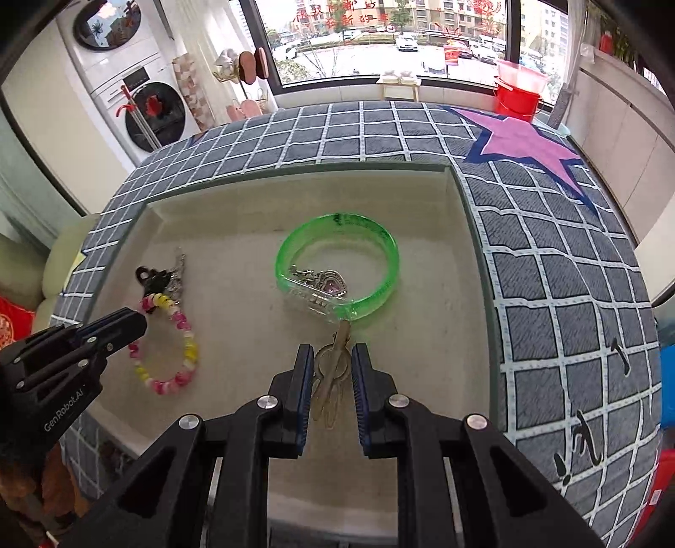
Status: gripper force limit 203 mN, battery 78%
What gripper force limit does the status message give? 203 mN
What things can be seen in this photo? There is a tray holding a bangle, a beaded loop and some metal keyring pieces, on a table with a patterned cloth, with stacked laundry machines and a window behind.
Say how far the point near (331, 283) is from the point near (331, 371). 5.0 cm
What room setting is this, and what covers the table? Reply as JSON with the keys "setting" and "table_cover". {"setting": "indoor room by a window", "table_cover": "grey checked cloth with stars"}
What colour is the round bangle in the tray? Translucent green
Which of pixel (226, 356) or pixel (477, 419) is the shorter distance from the camera? pixel (477, 419)
